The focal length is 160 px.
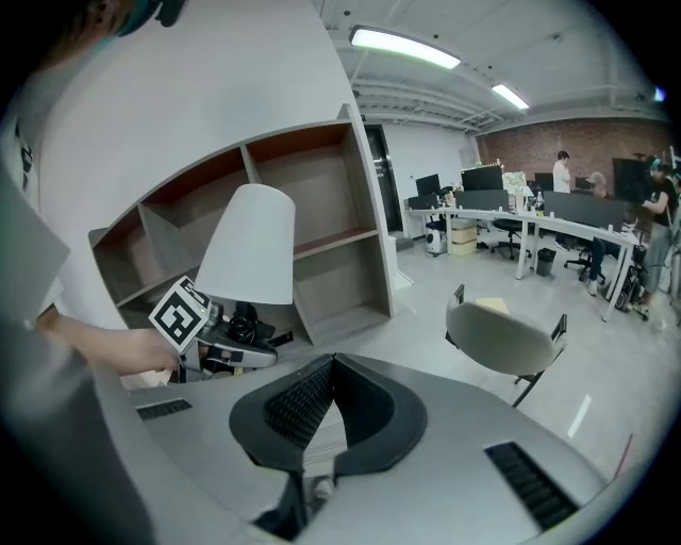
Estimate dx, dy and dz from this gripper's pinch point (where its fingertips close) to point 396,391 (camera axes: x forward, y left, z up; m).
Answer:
(-0.046, -0.033, 0.000)

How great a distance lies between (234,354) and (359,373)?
7.89 inches

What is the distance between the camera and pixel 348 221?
504mm

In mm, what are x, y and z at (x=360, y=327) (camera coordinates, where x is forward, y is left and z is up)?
(495, -69, -174)

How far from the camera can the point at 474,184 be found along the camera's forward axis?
181.2 cm

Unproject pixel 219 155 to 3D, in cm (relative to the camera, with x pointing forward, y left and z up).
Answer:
(26.1, 26.1, 25.7)

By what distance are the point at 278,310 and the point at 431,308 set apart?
1.528 metres

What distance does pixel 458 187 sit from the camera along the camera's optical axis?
2.221 metres

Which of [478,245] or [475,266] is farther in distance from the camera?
[478,245]

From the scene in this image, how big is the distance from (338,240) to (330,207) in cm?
14.5

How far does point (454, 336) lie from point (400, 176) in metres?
3.779

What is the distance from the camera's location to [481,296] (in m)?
1.396

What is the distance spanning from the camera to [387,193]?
131.48 inches

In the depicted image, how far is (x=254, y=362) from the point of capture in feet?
0.667

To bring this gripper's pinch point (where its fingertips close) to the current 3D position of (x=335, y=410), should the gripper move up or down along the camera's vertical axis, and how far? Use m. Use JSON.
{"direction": "down", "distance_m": 0.237}

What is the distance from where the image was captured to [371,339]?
43.8 centimetres

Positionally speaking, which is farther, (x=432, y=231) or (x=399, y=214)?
(x=399, y=214)

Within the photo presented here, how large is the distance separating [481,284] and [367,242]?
1.948 meters

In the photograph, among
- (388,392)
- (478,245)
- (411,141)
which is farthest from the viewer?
(411,141)

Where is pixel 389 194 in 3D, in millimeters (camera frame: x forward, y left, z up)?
(3348, -1167, 1771)

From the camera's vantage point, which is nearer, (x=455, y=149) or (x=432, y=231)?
(x=432, y=231)

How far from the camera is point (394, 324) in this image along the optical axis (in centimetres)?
46.6

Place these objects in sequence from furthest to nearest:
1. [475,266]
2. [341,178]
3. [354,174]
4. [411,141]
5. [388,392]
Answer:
[411,141] → [475,266] → [341,178] → [354,174] → [388,392]

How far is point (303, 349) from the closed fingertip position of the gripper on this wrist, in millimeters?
410

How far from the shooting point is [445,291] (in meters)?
1.673

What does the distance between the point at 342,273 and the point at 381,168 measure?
11.872 feet

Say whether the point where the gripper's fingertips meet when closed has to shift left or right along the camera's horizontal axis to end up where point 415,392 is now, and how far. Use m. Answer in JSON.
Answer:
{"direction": "right", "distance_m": 0.041}
